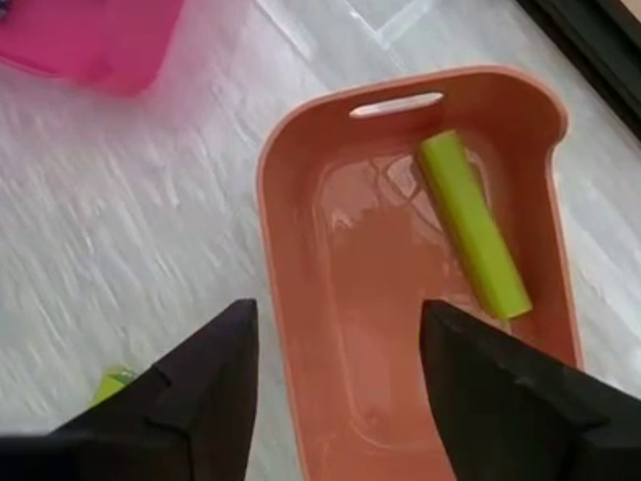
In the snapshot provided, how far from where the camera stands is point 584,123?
232mm

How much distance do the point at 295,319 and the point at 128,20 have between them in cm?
13.2

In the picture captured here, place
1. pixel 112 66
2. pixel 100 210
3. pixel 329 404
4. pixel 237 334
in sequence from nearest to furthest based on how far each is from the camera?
pixel 237 334 < pixel 112 66 < pixel 329 404 < pixel 100 210

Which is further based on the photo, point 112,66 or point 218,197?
point 218,197

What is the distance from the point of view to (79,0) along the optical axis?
0.255 metres

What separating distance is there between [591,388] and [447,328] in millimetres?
26

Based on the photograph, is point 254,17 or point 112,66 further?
point 254,17

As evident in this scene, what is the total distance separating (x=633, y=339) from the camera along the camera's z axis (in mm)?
230

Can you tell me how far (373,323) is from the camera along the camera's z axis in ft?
0.784

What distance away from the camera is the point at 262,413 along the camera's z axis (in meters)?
0.250

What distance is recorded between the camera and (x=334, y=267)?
0.240 metres

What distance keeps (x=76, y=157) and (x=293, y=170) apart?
12.1cm

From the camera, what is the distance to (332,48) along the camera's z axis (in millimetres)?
243

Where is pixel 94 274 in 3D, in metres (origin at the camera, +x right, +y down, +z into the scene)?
(-0.113, 0.017, 0.258)

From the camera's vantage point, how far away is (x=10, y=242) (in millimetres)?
262

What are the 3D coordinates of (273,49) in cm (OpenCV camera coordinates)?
(-2.2, -8.9, 24.7)

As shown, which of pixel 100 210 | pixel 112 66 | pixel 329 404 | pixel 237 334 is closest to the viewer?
pixel 237 334

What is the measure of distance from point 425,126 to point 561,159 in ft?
0.203

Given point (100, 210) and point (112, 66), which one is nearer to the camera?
point (112, 66)

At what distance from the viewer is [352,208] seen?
24.0 cm

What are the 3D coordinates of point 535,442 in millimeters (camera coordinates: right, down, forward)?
(27, 25, 67)

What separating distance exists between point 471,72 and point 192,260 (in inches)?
5.86

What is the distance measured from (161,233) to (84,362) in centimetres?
7.7
